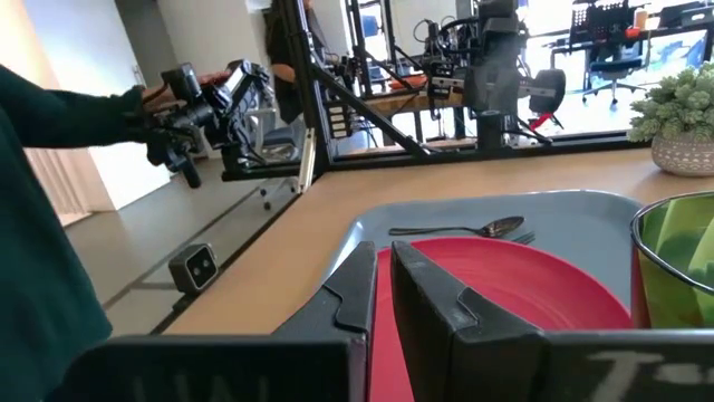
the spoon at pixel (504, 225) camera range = 46 centimeters
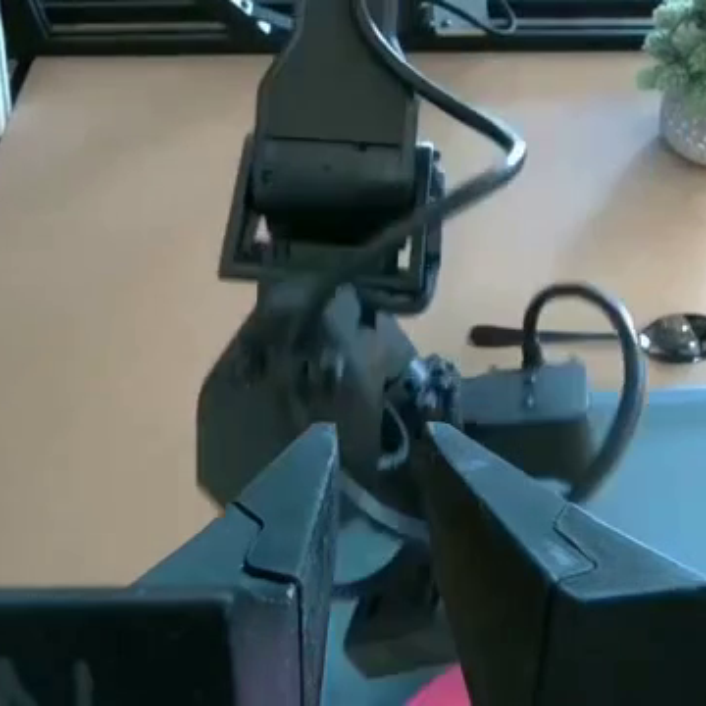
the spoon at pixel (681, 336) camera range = 46 centimeters
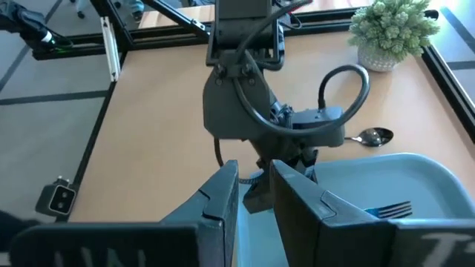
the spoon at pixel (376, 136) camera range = 46 centimeters
